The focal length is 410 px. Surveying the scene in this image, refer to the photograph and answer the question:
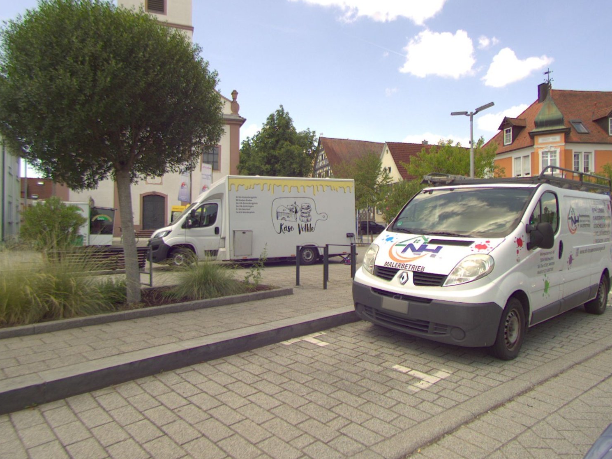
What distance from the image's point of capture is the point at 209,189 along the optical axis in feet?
39.6

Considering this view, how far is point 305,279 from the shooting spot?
9267 millimetres

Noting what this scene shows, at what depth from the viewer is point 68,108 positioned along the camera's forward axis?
192 inches

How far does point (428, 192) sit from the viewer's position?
238 inches

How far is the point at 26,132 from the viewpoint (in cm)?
511

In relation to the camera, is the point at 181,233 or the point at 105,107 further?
the point at 181,233

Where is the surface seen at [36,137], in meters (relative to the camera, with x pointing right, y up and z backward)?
(-3.40, 1.12, -5.06)

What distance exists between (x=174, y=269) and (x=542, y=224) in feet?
17.7

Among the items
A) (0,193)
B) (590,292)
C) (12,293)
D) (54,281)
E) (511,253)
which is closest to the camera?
(511,253)

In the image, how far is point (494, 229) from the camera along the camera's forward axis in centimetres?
456

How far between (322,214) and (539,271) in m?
9.04

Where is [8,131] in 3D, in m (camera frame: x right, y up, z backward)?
(-3.85, 1.22, -5.18)

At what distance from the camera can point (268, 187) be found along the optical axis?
12.8 meters

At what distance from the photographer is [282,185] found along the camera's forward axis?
1296cm

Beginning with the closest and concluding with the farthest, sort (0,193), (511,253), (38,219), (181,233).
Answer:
(511,253)
(181,233)
(38,219)
(0,193)

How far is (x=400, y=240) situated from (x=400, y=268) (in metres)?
0.51

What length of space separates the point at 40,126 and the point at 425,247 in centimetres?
491

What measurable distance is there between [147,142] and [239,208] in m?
5.35

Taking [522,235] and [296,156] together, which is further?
[296,156]

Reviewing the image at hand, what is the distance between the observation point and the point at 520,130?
119 feet

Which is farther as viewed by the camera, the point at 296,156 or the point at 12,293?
the point at 296,156

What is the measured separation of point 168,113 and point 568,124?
1453 inches

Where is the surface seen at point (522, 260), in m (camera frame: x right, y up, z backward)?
(2.35, -0.32, -4.47)
